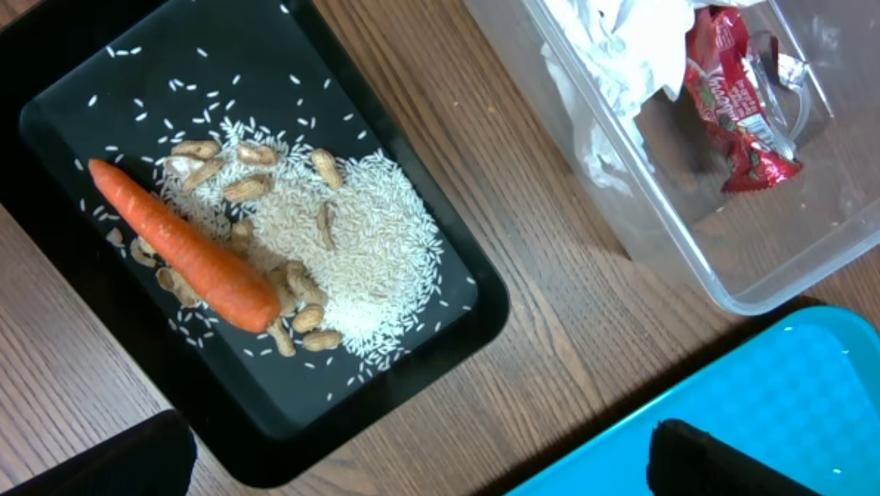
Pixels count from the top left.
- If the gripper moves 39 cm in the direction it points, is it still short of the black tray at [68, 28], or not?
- no
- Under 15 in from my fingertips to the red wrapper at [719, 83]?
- yes
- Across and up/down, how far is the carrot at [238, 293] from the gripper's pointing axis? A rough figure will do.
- left: 10 cm and down: 6 cm
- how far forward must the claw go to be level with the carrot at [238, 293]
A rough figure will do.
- approximately 16 cm
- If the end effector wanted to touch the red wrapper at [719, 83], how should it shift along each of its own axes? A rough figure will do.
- right: 16 cm, up: 5 cm and forward: 20 cm
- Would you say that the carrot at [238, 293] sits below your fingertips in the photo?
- no
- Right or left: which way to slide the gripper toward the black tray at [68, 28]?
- left
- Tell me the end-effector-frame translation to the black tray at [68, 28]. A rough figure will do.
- left: 19 cm, up: 8 cm and forward: 21 cm
